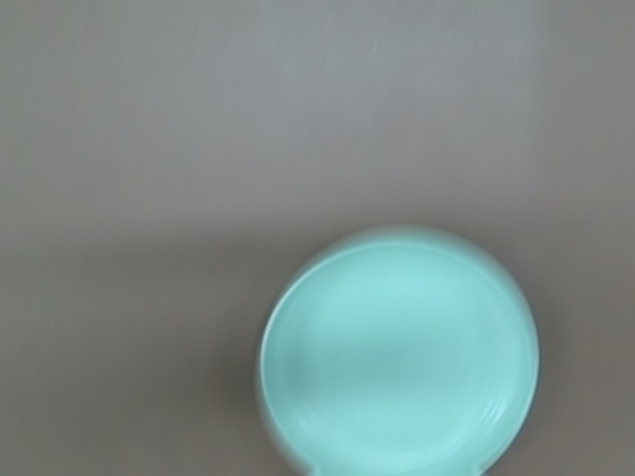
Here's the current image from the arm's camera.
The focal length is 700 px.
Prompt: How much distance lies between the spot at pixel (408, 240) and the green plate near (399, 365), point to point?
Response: 0.097 m.

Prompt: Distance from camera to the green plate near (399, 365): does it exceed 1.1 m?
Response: No.

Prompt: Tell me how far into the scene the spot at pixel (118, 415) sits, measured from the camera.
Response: 0.523 m.

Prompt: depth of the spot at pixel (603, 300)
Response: 0.505 m.

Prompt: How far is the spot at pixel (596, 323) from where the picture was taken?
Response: 0.508 m.

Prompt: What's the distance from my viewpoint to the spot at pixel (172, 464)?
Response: 0.528 m.

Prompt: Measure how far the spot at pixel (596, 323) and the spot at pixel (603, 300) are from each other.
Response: 0.019 m.

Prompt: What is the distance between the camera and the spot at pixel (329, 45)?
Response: 0.482 m.

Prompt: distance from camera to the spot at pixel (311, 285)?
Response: 0.498 m.

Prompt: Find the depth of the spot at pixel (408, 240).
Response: 0.482 m.

